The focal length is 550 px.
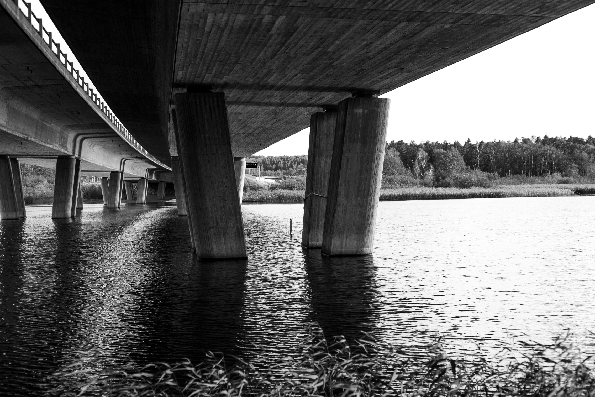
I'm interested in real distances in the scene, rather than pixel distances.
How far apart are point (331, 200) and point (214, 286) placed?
6320mm

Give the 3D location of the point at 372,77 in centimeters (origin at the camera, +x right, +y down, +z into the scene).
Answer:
(222, -360, 1647)

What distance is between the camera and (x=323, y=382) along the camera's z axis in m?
4.14

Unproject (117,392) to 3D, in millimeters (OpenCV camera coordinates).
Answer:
(-2007, 2173, 6180)

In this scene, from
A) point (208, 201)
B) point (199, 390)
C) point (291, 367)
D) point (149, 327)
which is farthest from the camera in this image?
point (208, 201)

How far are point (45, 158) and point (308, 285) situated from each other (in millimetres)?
35811

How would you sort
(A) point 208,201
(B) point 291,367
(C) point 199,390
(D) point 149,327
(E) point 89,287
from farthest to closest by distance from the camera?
1. (A) point 208,201
2. (E) point 89,287
3. (D) point 149,327
4. (B) point 291,367
5. (C) point 199,390

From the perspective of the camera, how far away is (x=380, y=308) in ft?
35.2

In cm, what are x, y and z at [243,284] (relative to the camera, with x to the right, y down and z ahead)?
(-131, 210, 1348)

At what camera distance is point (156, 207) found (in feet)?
239

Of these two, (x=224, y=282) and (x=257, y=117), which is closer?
(x=224, y=282)

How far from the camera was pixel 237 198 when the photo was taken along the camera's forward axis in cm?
1716

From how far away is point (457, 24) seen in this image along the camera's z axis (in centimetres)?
1152

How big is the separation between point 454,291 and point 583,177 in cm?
7395

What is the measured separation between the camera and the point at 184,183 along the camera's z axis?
60.2 feet

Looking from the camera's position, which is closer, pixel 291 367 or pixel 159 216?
pixel 291 367

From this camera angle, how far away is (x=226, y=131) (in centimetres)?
1696

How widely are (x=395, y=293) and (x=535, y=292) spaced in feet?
10.1

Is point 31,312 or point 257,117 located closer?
point 31,312

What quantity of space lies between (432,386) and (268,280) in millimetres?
9328

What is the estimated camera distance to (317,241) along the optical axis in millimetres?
21294

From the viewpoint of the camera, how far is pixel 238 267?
53.2 ft

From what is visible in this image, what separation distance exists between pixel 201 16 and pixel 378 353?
23.4 ft
